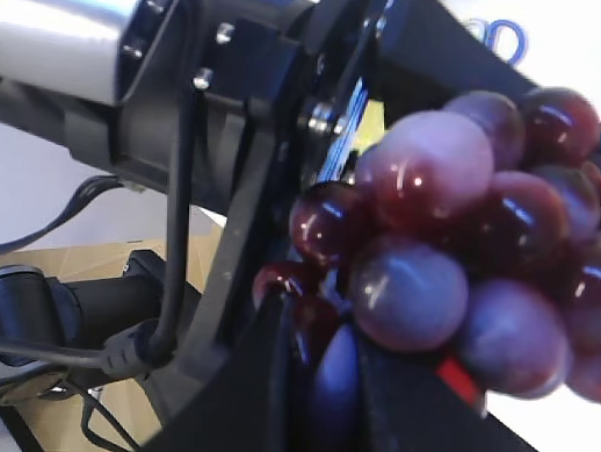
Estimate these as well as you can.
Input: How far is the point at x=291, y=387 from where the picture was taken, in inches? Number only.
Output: 3.7
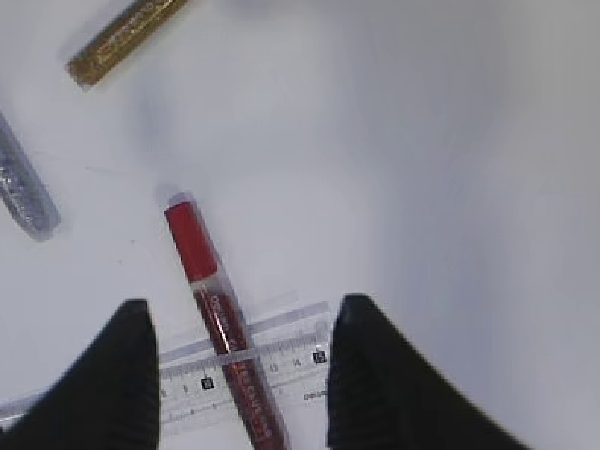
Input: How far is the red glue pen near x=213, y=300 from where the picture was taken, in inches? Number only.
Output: 12.7
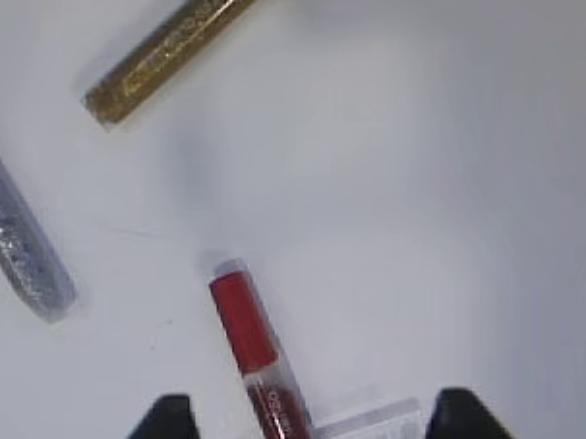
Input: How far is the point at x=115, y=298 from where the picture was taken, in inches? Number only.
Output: 13.1
